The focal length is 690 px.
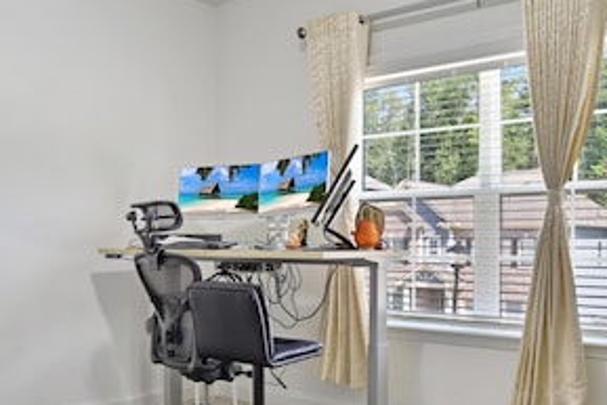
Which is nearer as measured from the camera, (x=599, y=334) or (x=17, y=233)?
(x=599, y=334)

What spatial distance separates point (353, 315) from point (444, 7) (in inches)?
66.2

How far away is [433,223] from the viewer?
12.0ft

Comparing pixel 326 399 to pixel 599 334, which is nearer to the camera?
pixel 599 334

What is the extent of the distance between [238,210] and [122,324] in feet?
3.32

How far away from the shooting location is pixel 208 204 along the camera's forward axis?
13.2 feet

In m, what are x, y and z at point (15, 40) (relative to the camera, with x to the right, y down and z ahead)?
(-1.47, -0.82, 3.76)

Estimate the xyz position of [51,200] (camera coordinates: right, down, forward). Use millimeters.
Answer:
(-1351, 0, 3852)

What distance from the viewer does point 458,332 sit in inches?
135

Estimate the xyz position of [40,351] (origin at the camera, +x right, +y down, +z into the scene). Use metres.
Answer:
(-1.39, 0.80, 3.73)

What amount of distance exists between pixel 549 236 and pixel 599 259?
0.27 metres

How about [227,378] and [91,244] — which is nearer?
[227,378]

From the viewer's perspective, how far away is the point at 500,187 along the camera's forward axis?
11.1 ft

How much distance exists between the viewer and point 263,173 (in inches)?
151

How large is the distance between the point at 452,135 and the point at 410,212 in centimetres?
47

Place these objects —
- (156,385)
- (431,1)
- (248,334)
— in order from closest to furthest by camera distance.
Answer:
(248,334)
(431,1)
(156,385)

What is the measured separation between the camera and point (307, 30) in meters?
4.07

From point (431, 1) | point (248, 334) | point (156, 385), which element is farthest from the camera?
point (156, 385)

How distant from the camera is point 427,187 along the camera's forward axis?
3.68m

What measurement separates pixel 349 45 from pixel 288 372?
77.8 inches

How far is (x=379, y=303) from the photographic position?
10.4ft

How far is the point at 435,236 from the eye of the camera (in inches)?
144

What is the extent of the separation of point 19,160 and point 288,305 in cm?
169
